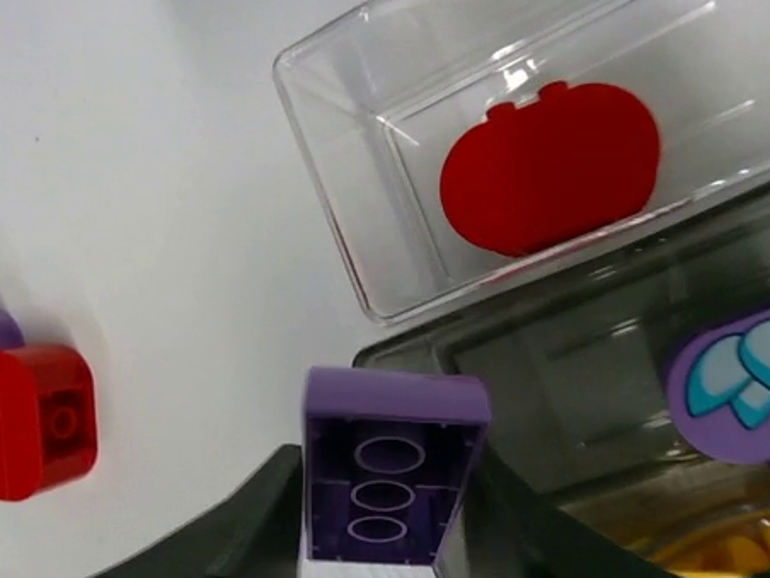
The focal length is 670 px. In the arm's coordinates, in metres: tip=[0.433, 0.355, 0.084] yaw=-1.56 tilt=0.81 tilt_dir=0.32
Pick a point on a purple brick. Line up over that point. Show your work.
Purple brick: pixel (392, 439)
Spot straight below the gripper: (383, 460)
Offset right in the picture ≈ 0.011 m
Offset up in the picture ≈ 0.011 m
Picture right, in the arm's axes = (cos(yaw), sin(yaw)) = (cos(-1.56), sin(-1.56)) = (0.011, -1.000)
Picture up, in the arm's axes = (-sin(yaw), cos(yaw)) = (1.000, 0.011)
Move = offset right * picture right + offset up * picture up = 0.011 * (0.011, -1.000) + 0.011 * (1.000, 0.011) = (0.011, -0.011) m
Target = tip + move = (0.433, 0.355) + (0.011, -0.011) = (0.444, 0.344) m
Length of the move = sqrt(0.011^2 + (-0.011)^2) = 0.016 m
Lined up before moving (within 0.02 m)? 0.016 < 0.02, so yes
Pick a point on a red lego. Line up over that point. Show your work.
Red lego: pixel (33, 393)
Spot straight below the gripper: (383, 460)
Offset right in the picture ≈ -0.170 m
Offset up in the picture ≈ -0.001 m
Picture right, in the arm's axes = (cos(yaw), sin(yaw)) = (cos(-1.56), sin(-1.56)) = (0.011, -1.000)
Picture up, in the arm's axes = (-sin(yaw), cos(yaw)) = (1.000, 0.011)
Move = offset right * picture right + offset up * picture up = -0.170 * (0.011, -1.000) + (-0.001) * (1.000, 0.011) = (-0.003, 0.170) m
Target = tip + move = (0.433, 0.355) + (-0.003, 0.170) = (0.430, 0.525) m
Length of the move = sqrt((-0.003)^2 + 0.170^2) = 0.170 m
Lined up before moving (within 0.02 m)? 0.170 >= 0.02, so no
